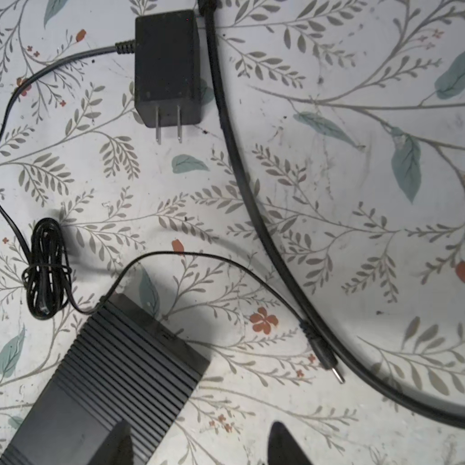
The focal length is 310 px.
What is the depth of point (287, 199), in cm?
17.7
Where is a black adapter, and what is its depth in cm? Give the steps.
Pixel: (166, 32)
Endpoints: (134, 78), (199, 75)
Apparent size = sqrt((199 - 134)^2 + (78 - 75)^2) = 65 px
Physical size: about 3.6 cm
Depth = focal length * physical size / apparent size = 310 * 3.6 / 65 = 17.2 cm
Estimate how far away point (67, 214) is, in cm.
19.5
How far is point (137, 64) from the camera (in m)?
0.169
